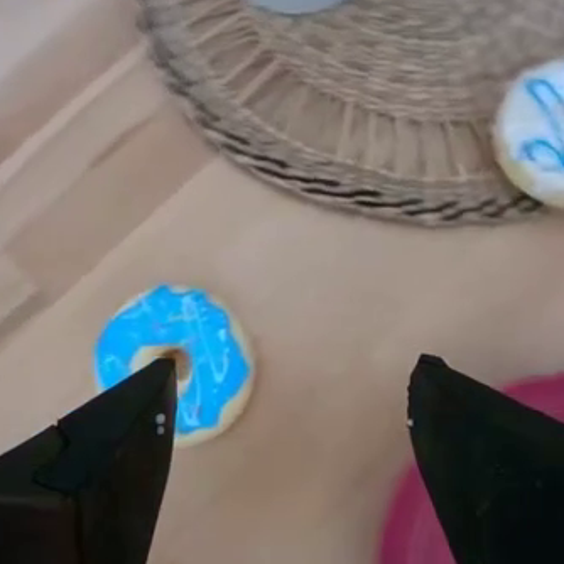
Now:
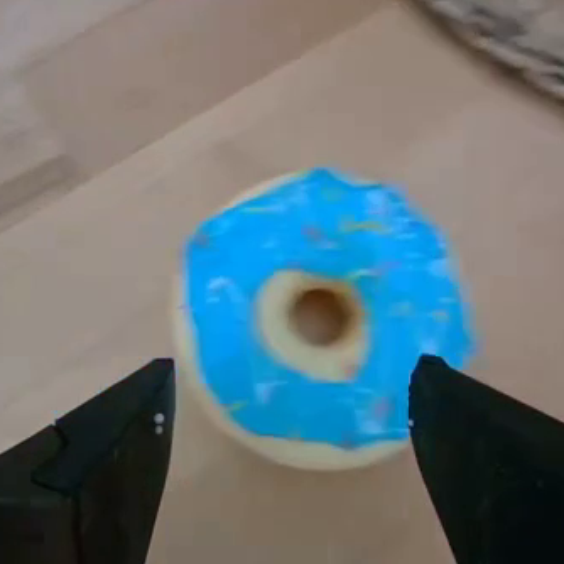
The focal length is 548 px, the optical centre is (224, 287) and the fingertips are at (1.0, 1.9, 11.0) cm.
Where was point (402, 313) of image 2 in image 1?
[204, 361]
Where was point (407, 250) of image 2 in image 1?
[206, 327]
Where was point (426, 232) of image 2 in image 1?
[215, 314]
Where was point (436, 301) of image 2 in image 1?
[222, 352]
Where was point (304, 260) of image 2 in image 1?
[153, 340]
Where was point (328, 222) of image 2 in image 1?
[162, 317]
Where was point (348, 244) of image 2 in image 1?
[174, 327]
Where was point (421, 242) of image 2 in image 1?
[212, 321]
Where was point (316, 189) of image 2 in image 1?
[156, 300]
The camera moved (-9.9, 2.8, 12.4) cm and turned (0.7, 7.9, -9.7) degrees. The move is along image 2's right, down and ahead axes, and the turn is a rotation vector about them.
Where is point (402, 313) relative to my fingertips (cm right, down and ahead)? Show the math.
Same point in image 1: (204, 361)
Lens distortion: small
With the camera's turn undone = (204, 361) rotated by (-0.7, -7.9, 9.7) degrees = (115, 358)
Disparity in x = 115 - 402 = -287 px
Pixels from centre = 115 - 224 = -109 px
Depth = (focal length * move right - pixels from centre * move ahead) / disparity = (548 * (-9.9) - (-109) * 12.4) / (-287) = (-5425.2 - (-1351.6)) / (-287) = -4073.6 / (-287) = 14.2 cm
Right of the camera = (x - centre x) * depth / focal length = (402 - 224) * 14.2 / 548 = 4.6 cm
Down from the camera = (y - centre y) * depth / focal length = (313 - 287) * 14.2 / 548 = 0.7 cm
Offset = (right, down, depth) - fingertips = (4.6, 0.7, 14.2) - (1.0, 1.9, 11.0) = (3.6, -1.2, 3.2) cm
Between the fingers? no
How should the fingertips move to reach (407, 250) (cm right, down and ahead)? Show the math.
Same point in image 1: (206, 327)
Lens distortion: small
With the camera's turn undone = (206, 327) rotated by (-0.7, -7.9, 9.7) degrees = (123, 324)
Disparity in x = 123 - 407 = -284 px
Pixels from centre = 123 - 224 = -101 px
Depth = (focal length * move right - pixels from centre * move ahead) / disparity = (548 * (-9.9) - (-101) * 12.4) / (-284) = (-5425.2 - (-1252.4)) / (-284) = -4172.8 / (-284) = 14.7 cm
Right of the camera = (x - centre x) * depth / focal length = (407 - 224) * 14.7 / 548 = 4.9 cm
Down from the camera = (y - centre y) * depth / focal length = (250 - 287) * 14.7 / 548 = -1.0 cm
Offset = (right, down, depth) - fingertips = (4.9, -1.0, 14.7) - (1.0, 1.9, 11.0) = (3.9, -2.9, 3.7) cm
Between the fingers? no
